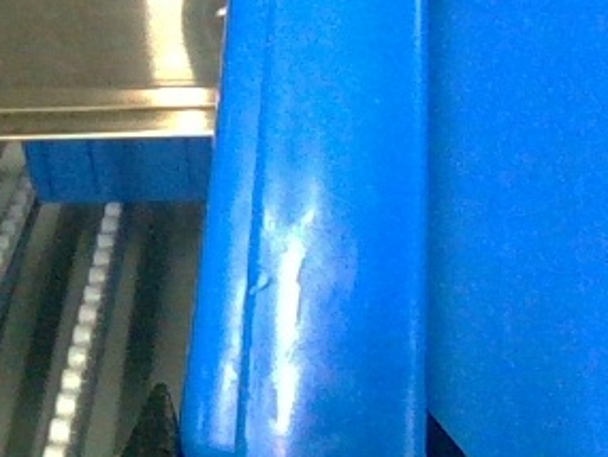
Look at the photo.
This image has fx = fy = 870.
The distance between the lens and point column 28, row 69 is 480 mm.
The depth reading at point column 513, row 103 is 257 mm.
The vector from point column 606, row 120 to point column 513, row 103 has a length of 28 mm.
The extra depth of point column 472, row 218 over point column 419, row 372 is 170 mm.
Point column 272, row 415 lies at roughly 71 mm from the camera.
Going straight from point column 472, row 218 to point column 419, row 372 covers 174 mm.
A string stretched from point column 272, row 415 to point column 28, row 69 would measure 450 mm.
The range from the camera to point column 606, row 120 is 259 mm.
